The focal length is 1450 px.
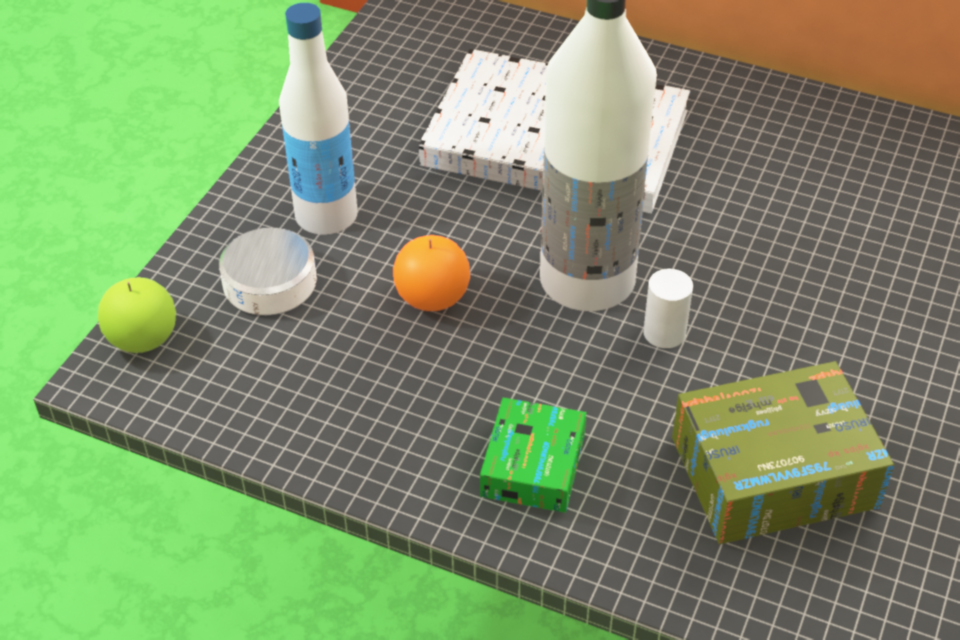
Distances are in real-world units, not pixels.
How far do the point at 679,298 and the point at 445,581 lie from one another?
721 mm

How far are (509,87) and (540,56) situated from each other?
0.097 m

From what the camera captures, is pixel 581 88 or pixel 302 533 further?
pixel 302 533

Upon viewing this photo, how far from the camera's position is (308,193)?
1.338m

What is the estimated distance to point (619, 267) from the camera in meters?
1.273

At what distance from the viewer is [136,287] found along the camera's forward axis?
1244 millimetres

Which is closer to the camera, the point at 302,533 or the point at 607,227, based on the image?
the point at 607,227

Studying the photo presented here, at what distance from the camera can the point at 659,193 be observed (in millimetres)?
1410

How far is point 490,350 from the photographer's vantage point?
1273mm

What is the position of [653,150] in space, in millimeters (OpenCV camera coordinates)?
(169, -165, 1413)

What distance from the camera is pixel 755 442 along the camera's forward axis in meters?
1.129

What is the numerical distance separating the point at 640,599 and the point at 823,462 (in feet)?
0.578

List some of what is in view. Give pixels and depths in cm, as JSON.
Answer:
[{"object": "box", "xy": [780, 452], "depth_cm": 112.2}]

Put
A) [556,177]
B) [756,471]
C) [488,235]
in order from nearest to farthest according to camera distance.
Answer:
1. [756,471]
2. [556,177]
3. [488,235]

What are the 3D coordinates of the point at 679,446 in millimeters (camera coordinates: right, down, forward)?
(164, 104, 1188)

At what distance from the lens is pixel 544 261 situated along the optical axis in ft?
4.261

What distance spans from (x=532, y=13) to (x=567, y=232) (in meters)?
0.456

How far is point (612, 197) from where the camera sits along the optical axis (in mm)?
1205
